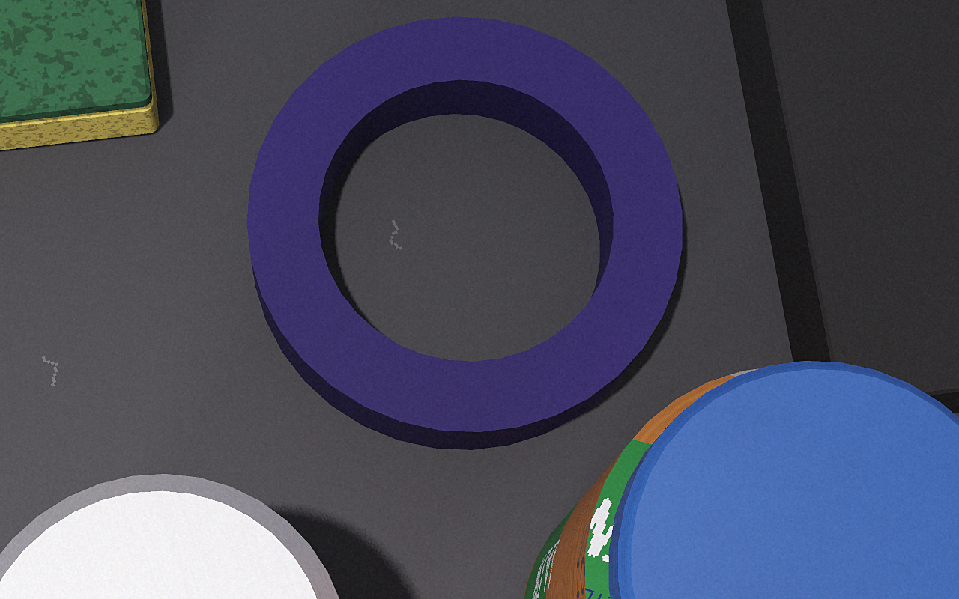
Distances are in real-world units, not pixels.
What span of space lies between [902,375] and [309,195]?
15.6 cm

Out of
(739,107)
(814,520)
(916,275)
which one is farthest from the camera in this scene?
(739,107)

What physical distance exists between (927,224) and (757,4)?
7.4cm

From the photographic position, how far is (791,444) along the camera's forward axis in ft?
1.007

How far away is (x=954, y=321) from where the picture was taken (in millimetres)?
434

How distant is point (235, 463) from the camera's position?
1.453ft

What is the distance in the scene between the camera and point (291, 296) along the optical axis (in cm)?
43.1

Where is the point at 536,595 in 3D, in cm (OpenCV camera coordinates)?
(1.3, 6.9, 39.8)

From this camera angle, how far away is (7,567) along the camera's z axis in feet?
1.064

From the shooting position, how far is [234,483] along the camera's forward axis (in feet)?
1.449

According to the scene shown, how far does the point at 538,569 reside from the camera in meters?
0.411

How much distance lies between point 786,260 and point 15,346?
204 millimetres

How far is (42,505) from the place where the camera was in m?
0.436

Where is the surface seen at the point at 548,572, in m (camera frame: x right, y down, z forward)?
(0.015, 0.061, 0.381)

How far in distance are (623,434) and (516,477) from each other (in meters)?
0.031

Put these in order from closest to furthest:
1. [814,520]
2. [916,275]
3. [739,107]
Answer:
[814,520]
[916,275]
[739,107]

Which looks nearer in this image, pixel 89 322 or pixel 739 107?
pixel 89 322

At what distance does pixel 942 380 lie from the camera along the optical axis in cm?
42.9

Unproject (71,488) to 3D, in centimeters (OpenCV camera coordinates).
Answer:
(-10.4, 4.8, 43.8)

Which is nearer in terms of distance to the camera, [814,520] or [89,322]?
[814,520]

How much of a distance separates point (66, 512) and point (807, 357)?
0.205m

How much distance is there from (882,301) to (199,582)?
0.643 feet
